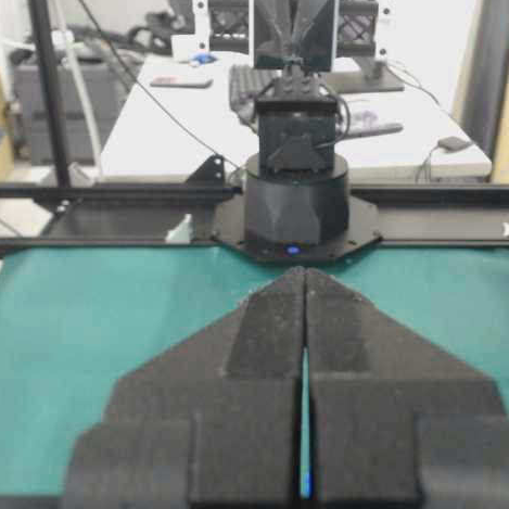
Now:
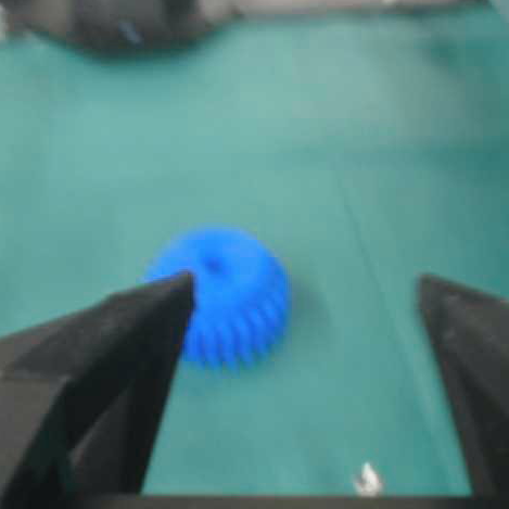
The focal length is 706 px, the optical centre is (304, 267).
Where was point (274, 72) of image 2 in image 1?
[406, 289]
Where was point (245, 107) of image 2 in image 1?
hidden
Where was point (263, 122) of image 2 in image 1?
hidden
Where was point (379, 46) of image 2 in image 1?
[499, 276]
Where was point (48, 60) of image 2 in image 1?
[220, 261]
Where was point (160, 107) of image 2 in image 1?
hidden
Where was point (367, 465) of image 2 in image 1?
out of view
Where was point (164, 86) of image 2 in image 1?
hidden
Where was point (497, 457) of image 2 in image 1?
on the gripper
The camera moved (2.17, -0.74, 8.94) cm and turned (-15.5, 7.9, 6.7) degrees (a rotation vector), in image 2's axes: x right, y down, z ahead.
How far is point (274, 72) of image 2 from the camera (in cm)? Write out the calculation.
Same point in image 1: (406, 289)
Lens distortion: small
With the camera's turn undone = (406, 289) rotated by (15.5, -7.9, -6.7) degrees = (300, 89)
Shift in x = 300 - 274 = 26 px
Pixels from centre = 300 - 304 = -4 px
Depth = (focal length × move right - pixels from centre × move ahead) / shift = (706 × 2.17 - (-4) × 8.94) / 26 = (1532.02 - (-35.76)) / 26 = 1567.78 / 26 = 60.3 cm
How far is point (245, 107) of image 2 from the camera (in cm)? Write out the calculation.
Same point in image 1: hidden, so can't triangulate
Depth by eye ≈ 57.1 cm
